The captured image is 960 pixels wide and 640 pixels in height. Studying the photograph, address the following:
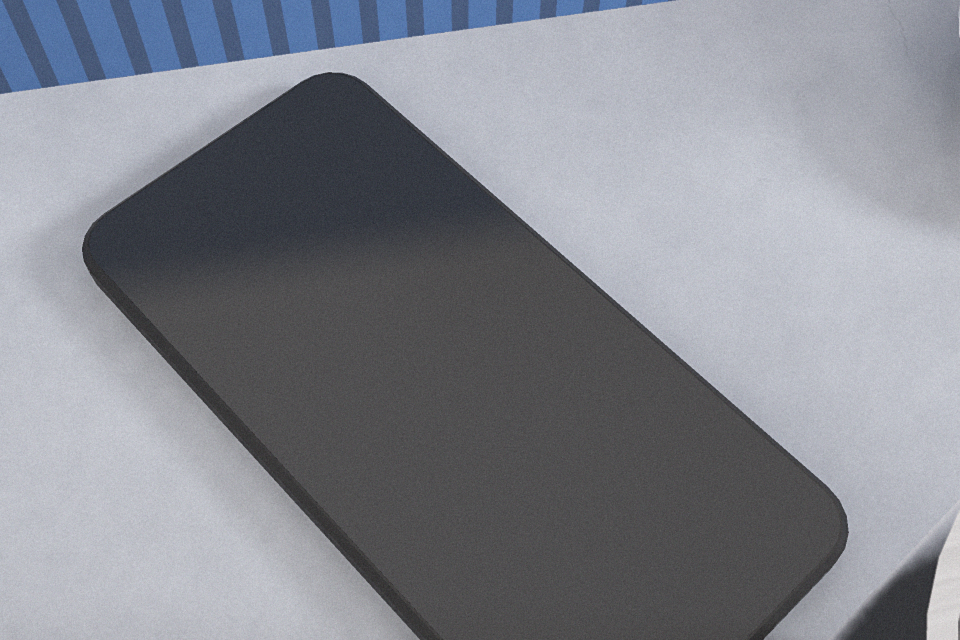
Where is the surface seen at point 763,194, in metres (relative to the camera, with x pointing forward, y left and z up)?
(0.276, -0.064, 0.028)

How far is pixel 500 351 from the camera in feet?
0.809

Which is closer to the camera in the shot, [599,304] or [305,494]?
[305,494]

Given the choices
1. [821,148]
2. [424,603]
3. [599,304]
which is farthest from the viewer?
[821,148]

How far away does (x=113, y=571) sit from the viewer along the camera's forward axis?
232 millimetres

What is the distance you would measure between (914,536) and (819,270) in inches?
2.41

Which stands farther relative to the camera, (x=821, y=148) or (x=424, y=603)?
(x=821, y=148)

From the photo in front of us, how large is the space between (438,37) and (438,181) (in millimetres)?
50

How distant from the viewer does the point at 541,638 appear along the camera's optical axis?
0.714ft

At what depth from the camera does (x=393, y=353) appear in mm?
246

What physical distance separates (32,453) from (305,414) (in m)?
0.056

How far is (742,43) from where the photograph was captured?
29.9 centimetres

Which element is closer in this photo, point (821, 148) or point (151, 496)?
point (151, 496)

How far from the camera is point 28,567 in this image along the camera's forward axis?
23.2 centimetres

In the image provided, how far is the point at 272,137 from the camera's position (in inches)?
10.74

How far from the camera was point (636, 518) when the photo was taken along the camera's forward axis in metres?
0.229

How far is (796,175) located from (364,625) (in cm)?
13.9

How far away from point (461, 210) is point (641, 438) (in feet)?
0.210

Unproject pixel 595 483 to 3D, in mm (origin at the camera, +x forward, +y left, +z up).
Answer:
(233, -22, -31)

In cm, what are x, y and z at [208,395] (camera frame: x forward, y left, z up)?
(24.2, 5.4, -1.5)

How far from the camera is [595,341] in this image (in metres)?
0.248

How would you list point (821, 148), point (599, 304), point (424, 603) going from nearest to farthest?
point (424, 603), point (599, 304), point (821, 148)

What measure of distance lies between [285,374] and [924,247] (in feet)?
0.464
